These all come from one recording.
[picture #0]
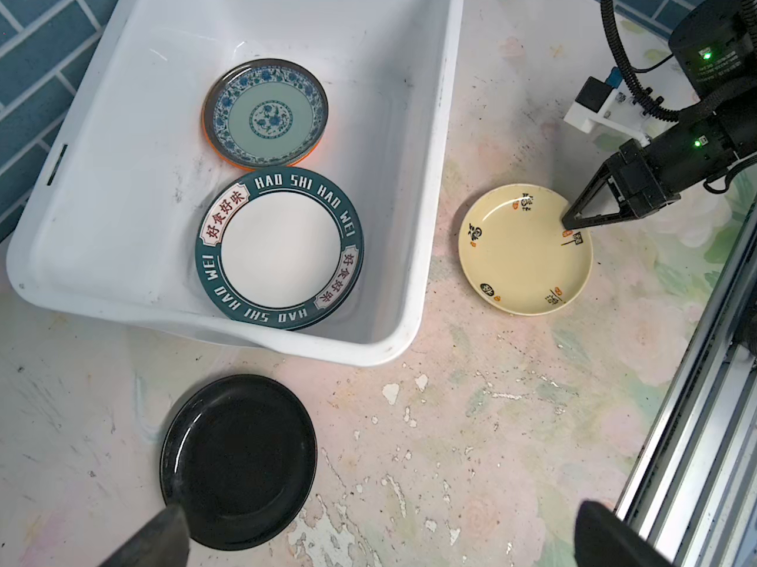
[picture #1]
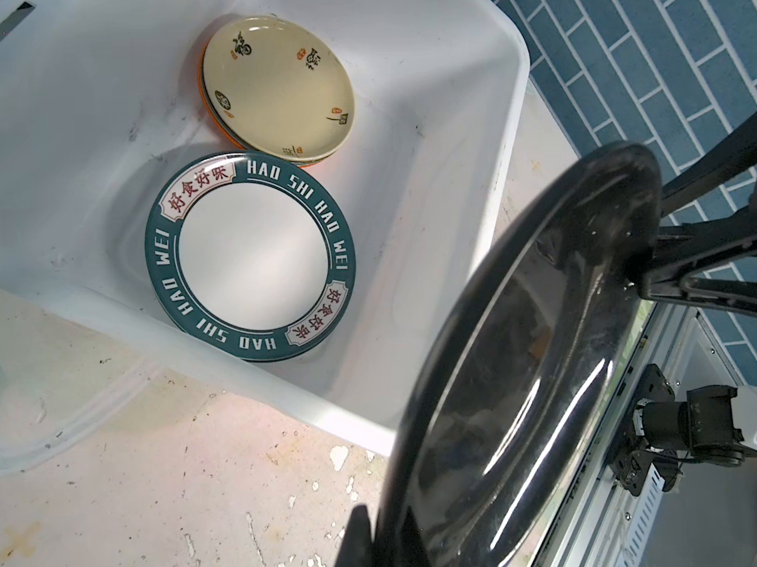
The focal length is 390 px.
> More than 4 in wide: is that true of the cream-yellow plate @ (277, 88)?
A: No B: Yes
B
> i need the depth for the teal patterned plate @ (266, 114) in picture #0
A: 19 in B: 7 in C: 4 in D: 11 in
A
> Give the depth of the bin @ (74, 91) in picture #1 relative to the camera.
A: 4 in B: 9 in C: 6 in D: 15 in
B
